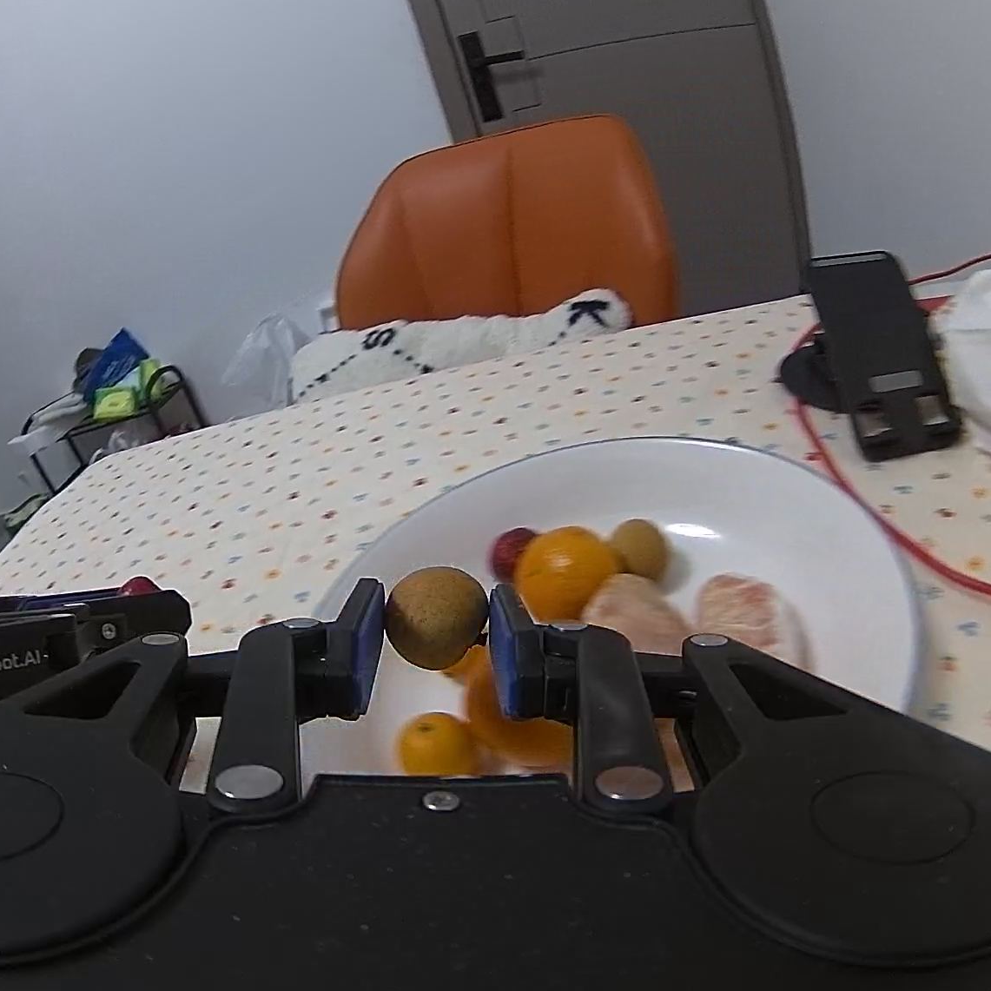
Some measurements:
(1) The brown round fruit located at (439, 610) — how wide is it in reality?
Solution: 20 millimeters
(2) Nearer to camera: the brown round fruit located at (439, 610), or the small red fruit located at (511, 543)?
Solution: The brown round fruit
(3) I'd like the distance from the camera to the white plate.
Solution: 234 millimeters
